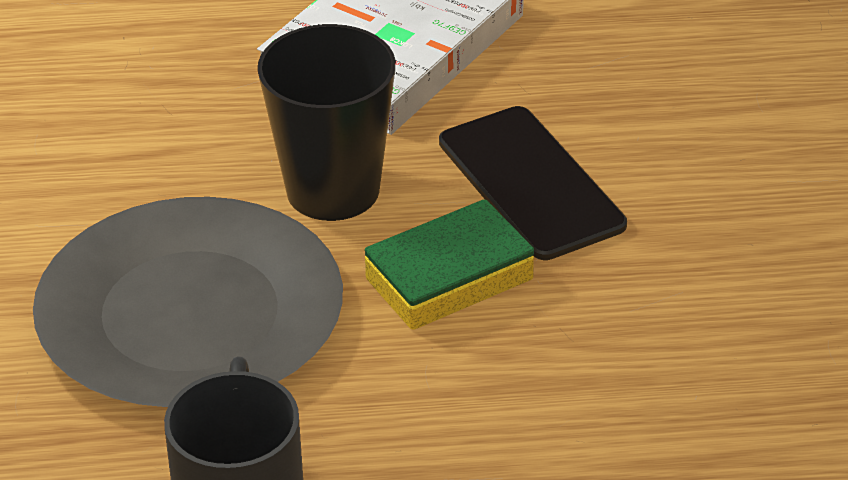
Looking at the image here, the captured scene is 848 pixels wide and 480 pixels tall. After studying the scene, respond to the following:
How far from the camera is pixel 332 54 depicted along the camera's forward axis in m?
1.629

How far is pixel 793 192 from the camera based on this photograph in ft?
5.407

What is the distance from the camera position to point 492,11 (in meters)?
1.764

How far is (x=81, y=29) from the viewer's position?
1.800 meters

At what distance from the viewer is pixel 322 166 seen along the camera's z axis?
159.3cm

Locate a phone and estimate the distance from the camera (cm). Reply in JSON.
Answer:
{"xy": [533, 182], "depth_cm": 164.7}

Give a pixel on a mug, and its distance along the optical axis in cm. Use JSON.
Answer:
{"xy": [234, 428], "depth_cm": 143.8}

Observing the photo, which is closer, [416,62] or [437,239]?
[437,239]

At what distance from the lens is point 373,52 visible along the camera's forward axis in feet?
5.292

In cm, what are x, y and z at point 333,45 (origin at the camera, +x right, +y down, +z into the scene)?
(-6.1, -13.1, 162.5)

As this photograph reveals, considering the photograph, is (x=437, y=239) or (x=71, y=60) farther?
(x=71, y=60)

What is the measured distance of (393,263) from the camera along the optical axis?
1.558 m

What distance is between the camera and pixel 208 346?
1537 mm

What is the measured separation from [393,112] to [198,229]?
0.172 metres

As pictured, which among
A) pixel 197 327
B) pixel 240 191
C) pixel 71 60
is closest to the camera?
pixel 197 327

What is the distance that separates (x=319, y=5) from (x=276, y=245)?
24.8cm

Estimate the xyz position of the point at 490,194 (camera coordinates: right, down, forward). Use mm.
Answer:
(45, -31, 1638)

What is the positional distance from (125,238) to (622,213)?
332 mm

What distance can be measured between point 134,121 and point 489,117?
252 mm
